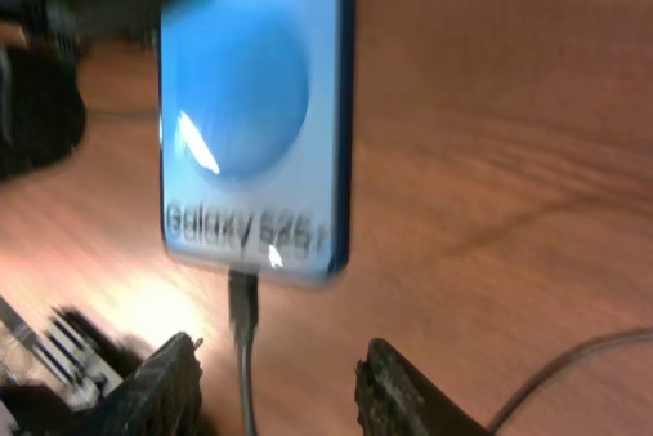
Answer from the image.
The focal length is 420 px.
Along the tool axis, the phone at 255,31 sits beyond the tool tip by 6 cm.
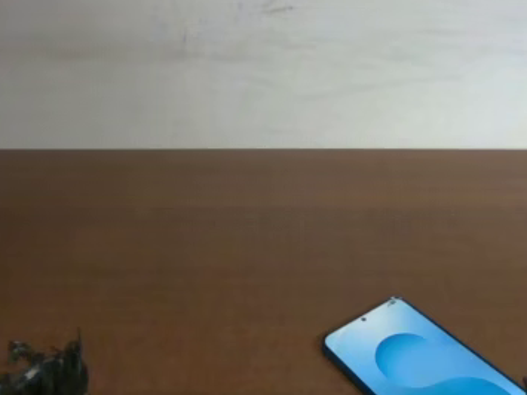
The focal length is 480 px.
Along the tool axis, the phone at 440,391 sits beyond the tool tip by 15 cm.
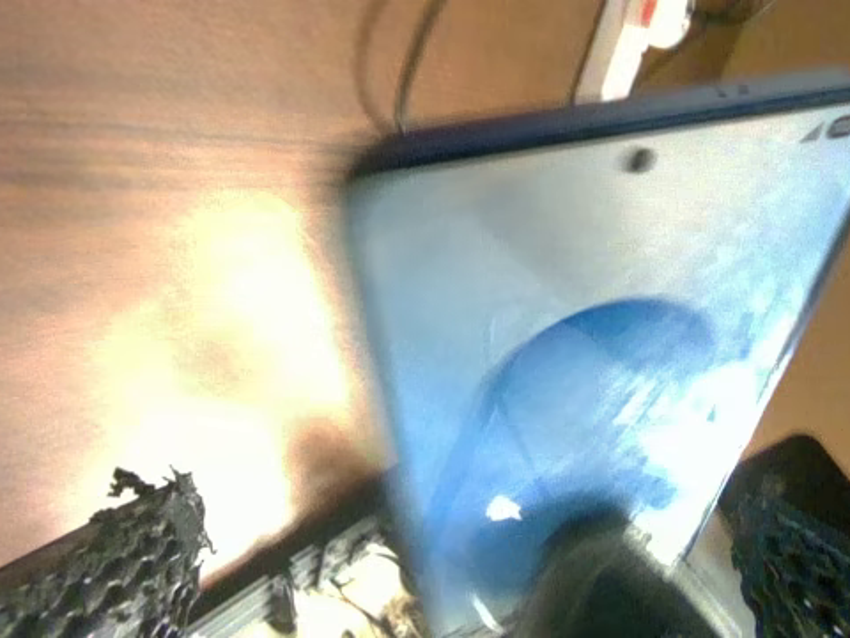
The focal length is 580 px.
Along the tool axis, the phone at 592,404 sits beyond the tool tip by 2 cm.
